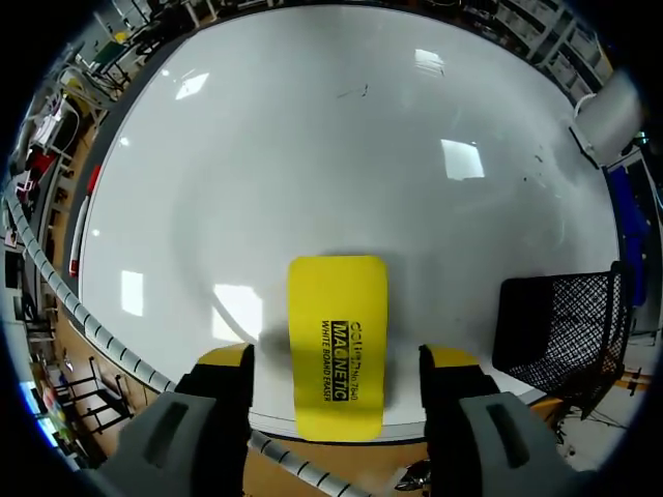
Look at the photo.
### Which is the closer of the two, point [341, 122] or point [261, 395]?
Point [261, 395]

### distance camera point [499, 294]
About 12.8 centimetres

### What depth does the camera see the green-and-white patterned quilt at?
Green-and-white patterned quilt not found

### distance from point [252, 197] to the flat yellow eraser at [337, 300]?
About 9.7 centimetres

